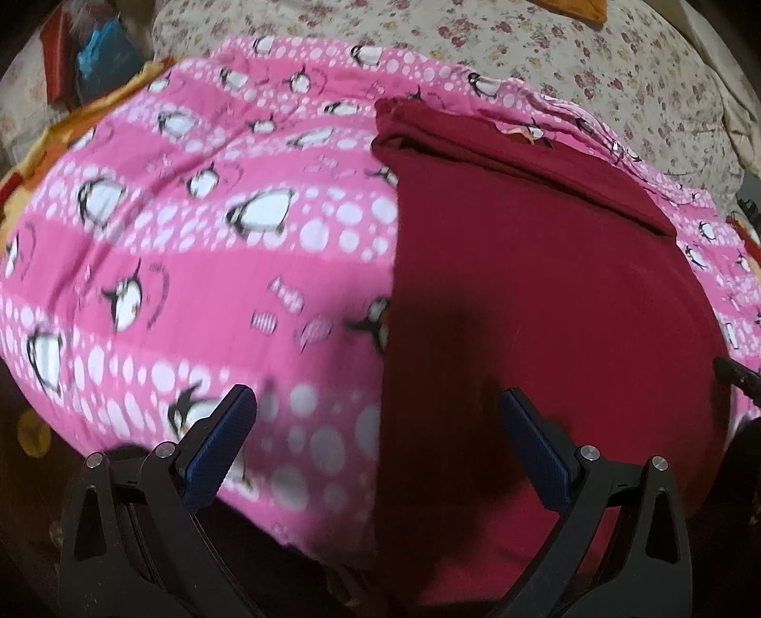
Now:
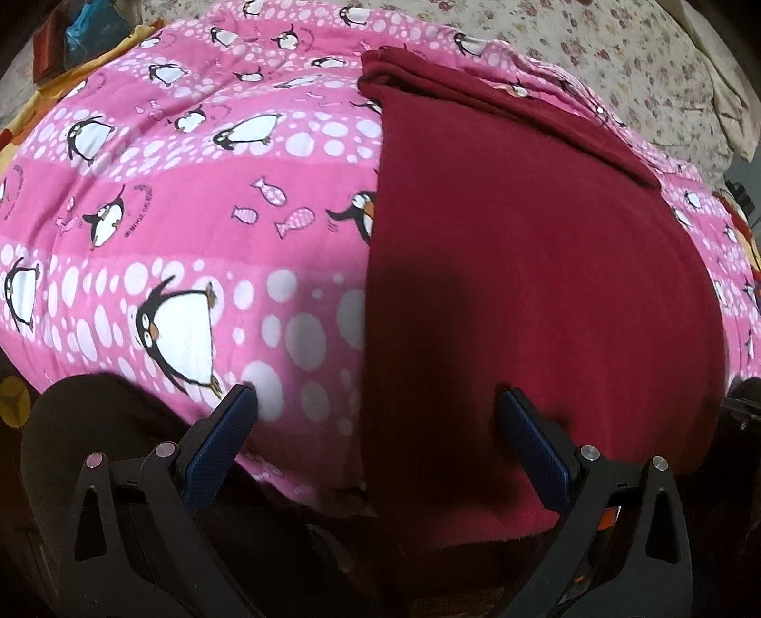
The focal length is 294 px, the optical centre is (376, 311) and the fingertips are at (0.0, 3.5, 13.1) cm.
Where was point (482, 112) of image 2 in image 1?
[497, 175]
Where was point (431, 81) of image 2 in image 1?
[446, 141]
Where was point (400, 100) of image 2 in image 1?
[415, 167]
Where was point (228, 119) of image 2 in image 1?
[240, 187]
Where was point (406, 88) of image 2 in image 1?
[422, 150]
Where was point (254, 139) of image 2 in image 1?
[268, 225]
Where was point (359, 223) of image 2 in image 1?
[375, 337]
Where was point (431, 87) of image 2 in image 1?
[446, 148]
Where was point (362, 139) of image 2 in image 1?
[377, 227]
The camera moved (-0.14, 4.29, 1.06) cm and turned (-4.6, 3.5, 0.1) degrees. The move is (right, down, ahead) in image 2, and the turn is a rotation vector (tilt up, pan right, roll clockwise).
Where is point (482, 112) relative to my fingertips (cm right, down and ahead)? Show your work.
Match in image 1: (497, 175)
Lens distortion: too large to triangulate
Depth ≈ 20.8 cm
Right of the camera ≈ 9.6 cm
Down from the camera ≈ -18.0 cm
Offset = (right, down, depth) - fingertips = (9.6, -18.0, 20.8) - (0.0, 3.5, 13.1) = (9.6, -21.5, 7.7) cm
Between the fingers? no
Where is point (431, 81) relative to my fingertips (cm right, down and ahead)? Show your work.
Match in image 1: (446, 141)
Lens distortion: too large to triangulate
Depth ≈ 20.3 cm
Right of the camera ≈ 5.0 cm
Down from the camera ≈ -21.0 cm
Offset = (right, down, depth) - fingertips = (5.0, -21.0, 20.3) - (0.0, 3.5, 13.1) = (5.0, -24.5, 7.2) cm
Between the fingers? no
